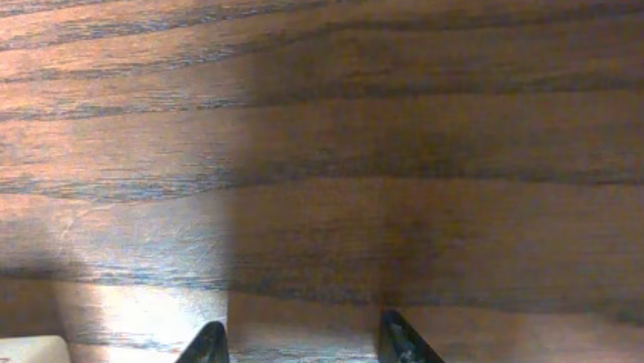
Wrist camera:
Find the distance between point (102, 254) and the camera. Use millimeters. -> 101 mm
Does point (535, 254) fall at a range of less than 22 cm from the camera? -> yes
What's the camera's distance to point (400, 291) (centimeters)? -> 9.7 cm
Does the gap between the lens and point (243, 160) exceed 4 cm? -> yes
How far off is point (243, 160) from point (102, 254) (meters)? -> 0.036 m
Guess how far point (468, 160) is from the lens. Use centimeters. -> 9.2 cm
